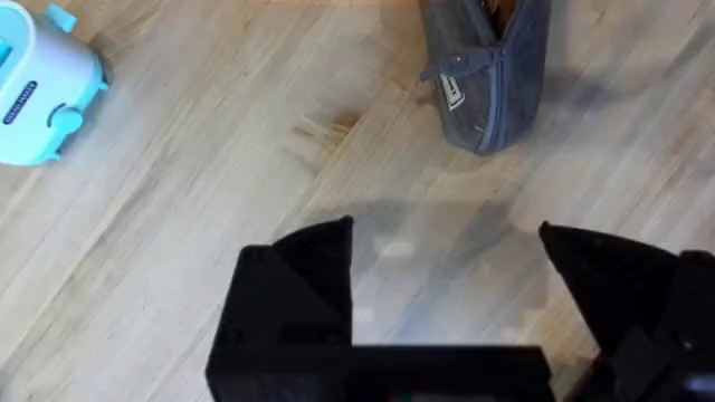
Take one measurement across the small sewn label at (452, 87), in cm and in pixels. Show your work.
Physical size ≈ 2.5 cm
Endpoints: (449, 77), (457, 106)
Size in pixels = √((457 - 449)² + (106 - 77)²) = 30 px
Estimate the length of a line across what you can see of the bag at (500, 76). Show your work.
Physical size ≈ 9.7 cm
Endpoints: (421, 75), (543, 77)
Size in pixels = √((543 - 421)² + (77 - 75)²) = 122 px
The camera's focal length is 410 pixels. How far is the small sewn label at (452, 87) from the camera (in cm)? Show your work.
Depth = focal length · physical size / size in pixels = 410 · 2.5 / 30 = 34.2 cm
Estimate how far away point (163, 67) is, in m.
0.41
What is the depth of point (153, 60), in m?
0.41
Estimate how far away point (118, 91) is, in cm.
41.0
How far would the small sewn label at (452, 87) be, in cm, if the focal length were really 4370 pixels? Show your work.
Depth = focal length · physical size / size in pixels = 4370 · 2.5 / 30 = 364.2 cm
